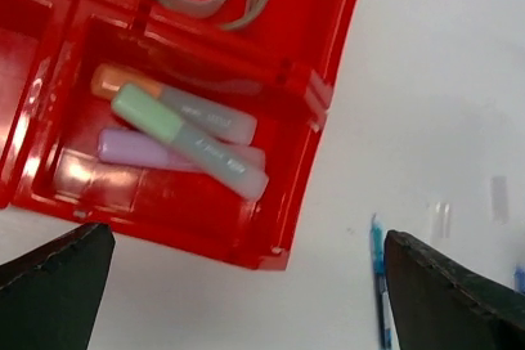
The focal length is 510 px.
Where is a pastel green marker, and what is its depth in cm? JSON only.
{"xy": [155, 119], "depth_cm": 32.6}
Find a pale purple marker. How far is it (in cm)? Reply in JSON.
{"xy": [124, 147], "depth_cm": 33.2}
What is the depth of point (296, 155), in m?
0.35
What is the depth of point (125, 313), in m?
0.35
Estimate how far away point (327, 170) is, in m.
0.40
